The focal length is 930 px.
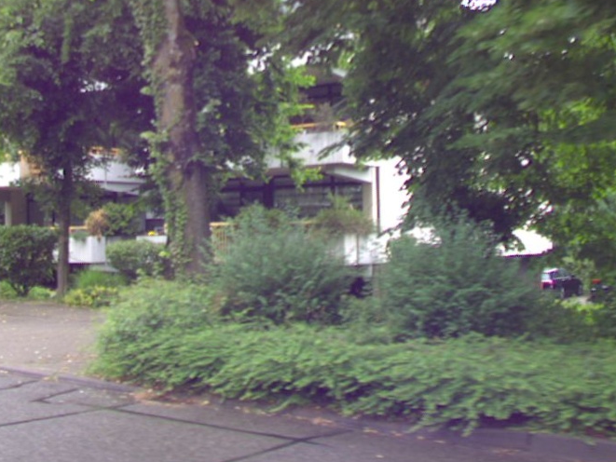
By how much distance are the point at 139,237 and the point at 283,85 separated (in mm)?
14963

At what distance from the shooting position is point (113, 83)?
17946 millimetres

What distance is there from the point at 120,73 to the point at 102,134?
5.69 feet

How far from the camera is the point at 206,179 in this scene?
11.1m

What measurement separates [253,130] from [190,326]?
9.30m

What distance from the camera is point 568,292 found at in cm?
843

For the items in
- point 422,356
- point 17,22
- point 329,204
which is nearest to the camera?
point 422,356

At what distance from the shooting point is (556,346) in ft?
26.5

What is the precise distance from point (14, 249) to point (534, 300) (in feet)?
41.0

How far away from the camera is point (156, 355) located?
8.83 m

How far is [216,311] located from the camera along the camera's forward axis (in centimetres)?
953

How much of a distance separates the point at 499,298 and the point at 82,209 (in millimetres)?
12295

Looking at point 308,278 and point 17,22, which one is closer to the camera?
point 308,278

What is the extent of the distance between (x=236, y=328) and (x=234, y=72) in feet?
39.6

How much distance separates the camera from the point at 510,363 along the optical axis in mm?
7331

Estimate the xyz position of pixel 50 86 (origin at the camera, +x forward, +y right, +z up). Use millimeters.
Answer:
(17364, -4955, 2717)

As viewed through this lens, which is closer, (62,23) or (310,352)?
(310,352)

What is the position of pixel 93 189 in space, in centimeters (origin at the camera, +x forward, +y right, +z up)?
(1877, -444, 84)

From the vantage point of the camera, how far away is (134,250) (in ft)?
87.6

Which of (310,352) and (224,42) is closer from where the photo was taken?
(310,352)

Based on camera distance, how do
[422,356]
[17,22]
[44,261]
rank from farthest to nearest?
[44,261] > [17,22] > [422,356]

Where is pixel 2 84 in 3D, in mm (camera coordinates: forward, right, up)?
(15976, -5450, 2540)

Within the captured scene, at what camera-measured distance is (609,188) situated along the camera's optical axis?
60.9 feet
